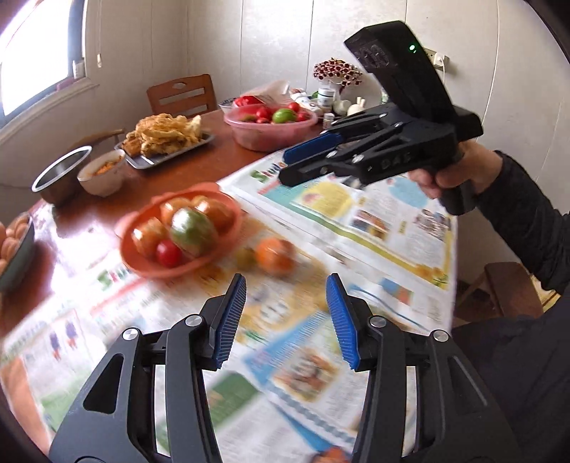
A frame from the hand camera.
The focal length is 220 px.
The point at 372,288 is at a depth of 217 mm.
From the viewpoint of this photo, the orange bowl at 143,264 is 206 mm away.
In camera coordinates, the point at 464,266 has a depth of 842 mm.
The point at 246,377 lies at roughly 146 mm from the camera.
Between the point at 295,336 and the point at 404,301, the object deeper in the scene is the point at 404,301.
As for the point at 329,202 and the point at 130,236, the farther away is the point at 329,202.
